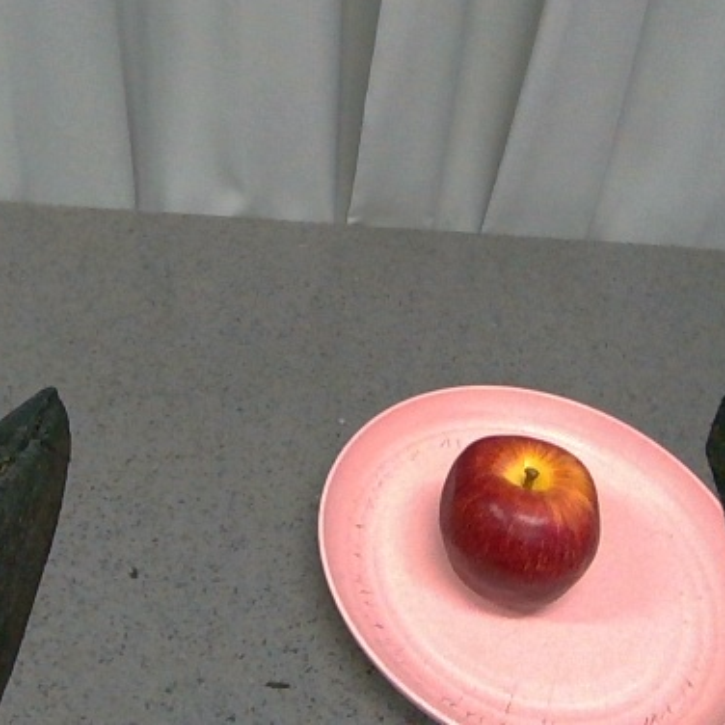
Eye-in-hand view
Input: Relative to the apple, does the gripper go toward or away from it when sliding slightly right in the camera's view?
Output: Toward
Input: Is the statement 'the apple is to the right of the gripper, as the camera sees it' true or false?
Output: True
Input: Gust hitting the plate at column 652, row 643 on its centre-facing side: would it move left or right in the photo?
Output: Right
